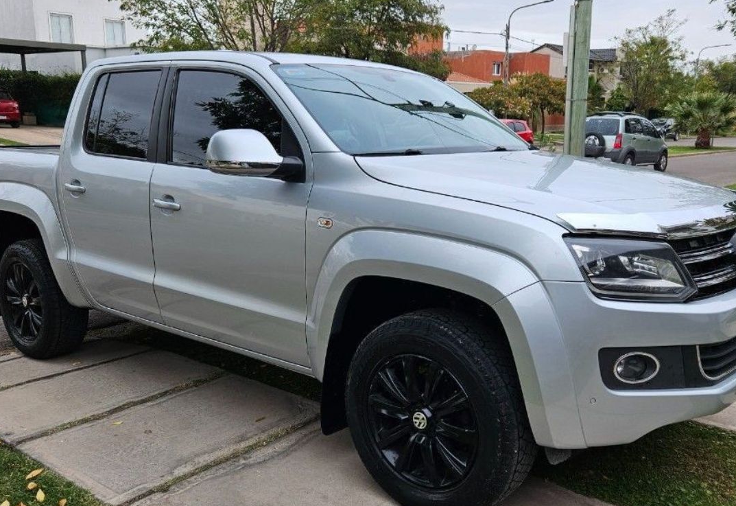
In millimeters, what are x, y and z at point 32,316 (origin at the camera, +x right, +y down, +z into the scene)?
(-2166, 412, 4966)

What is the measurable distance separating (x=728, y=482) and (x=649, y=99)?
1944 inches

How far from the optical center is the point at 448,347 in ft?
9.22

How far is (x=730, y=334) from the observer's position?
8.88 ft

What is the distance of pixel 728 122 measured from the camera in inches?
1534

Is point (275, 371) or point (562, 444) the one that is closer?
point (562, 444)

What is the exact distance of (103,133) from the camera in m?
4.45

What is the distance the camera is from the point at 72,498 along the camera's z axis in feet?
10.4

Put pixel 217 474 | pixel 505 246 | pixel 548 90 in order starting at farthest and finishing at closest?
1. pixel 548 90
2. pixel 217 474
3. pixel 505 246

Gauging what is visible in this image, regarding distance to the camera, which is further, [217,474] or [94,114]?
[94,114]

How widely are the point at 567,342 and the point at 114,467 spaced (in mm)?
2125

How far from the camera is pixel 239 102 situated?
3.78m

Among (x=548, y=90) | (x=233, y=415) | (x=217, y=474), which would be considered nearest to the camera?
(x=217, y=474)

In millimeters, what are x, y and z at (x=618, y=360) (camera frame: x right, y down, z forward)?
(842, 360, 2589)

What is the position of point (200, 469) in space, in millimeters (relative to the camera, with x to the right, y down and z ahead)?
(-758, 982, 3474)

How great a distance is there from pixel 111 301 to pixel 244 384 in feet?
2.98

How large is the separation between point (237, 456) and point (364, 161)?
4.96 feet

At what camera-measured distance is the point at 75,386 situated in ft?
14.8

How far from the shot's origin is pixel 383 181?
123 inches

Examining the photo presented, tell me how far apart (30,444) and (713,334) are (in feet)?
10.0

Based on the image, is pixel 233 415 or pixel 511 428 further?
pixel 233 415

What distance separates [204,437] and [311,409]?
63cm

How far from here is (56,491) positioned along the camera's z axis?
10.5 feet
